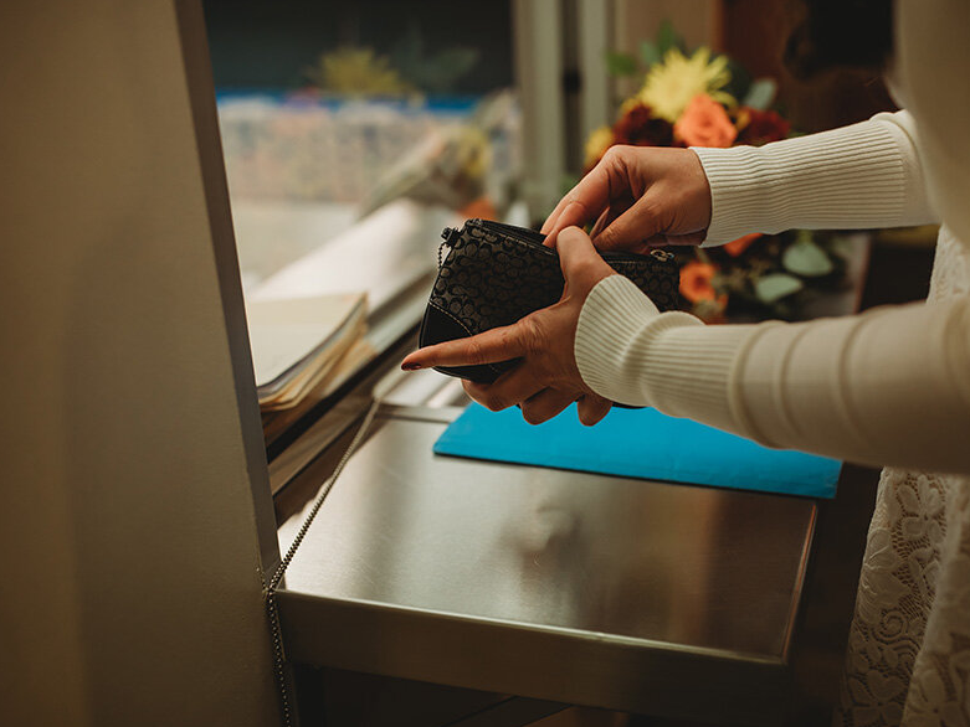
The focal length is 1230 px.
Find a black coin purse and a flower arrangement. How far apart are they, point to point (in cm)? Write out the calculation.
Black coin purse: at (514, 284), depth ~ 76.1 cm
Flower arrangement: at (720, 122), depth ~ 112.0 cm
Offset across the image ~ 24.4 cm
Depth offset = 112.0 - 76.1 = 35.9 cm
Distance = sqrt(offset across the image**2 + depth offset**2) = sqrt(24.4**2 + 35.9**2) = 43.4 cm
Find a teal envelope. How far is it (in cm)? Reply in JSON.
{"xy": [637, 449], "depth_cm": 91.5}
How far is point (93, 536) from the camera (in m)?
0.666
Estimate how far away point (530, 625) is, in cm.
72.5
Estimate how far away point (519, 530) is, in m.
0.820
